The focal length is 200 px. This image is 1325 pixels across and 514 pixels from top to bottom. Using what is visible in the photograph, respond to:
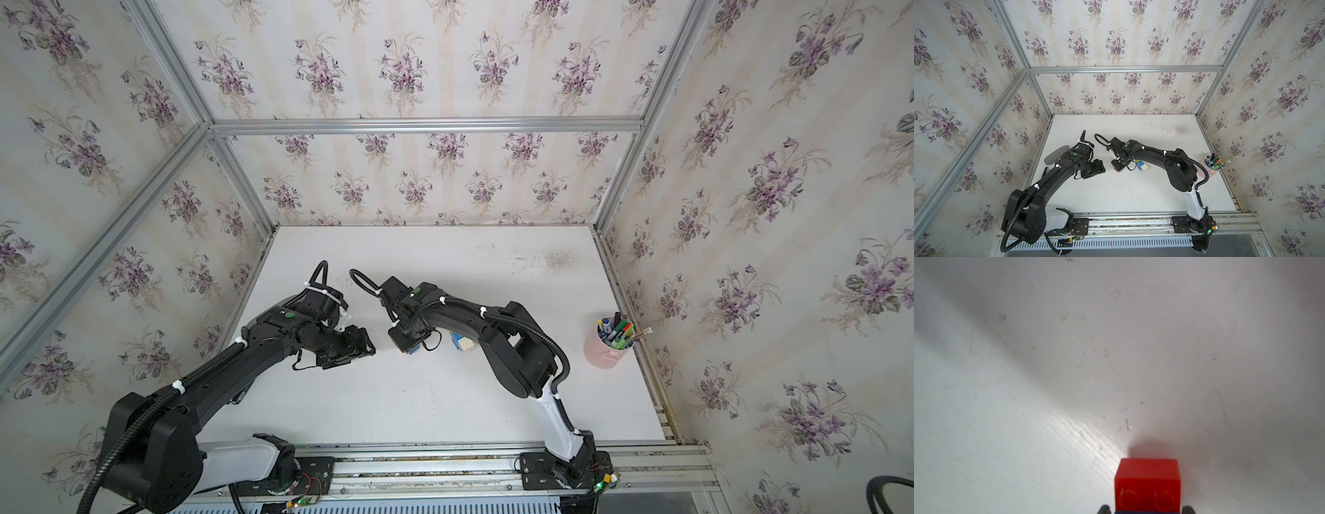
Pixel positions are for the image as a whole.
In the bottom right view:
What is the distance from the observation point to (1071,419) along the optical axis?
0.12 m

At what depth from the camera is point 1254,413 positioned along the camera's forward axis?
3.78 inches

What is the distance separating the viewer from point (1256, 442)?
0.10 meters

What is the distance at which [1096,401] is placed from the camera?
0.11m

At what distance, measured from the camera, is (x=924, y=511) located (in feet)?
0.49

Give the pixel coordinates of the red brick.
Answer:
(1148,482)

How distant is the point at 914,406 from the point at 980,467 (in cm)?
5.2

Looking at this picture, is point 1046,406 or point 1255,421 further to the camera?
point 1046,406

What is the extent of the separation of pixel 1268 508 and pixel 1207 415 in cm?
6.4

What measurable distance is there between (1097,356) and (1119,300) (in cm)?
2.8

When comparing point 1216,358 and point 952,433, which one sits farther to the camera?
point 952,433

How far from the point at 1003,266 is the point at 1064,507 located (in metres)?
0.13

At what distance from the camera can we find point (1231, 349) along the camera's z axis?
9.4 cm

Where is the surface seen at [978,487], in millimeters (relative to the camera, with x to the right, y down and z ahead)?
(-92, 63, 138)

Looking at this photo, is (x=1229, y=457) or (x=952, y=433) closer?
(x=1229, y=457)

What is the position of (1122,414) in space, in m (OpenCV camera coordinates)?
(0.002, 0.015, 0.111)

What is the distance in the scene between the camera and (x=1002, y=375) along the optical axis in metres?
0.12

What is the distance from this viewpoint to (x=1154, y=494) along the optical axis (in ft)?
0.27
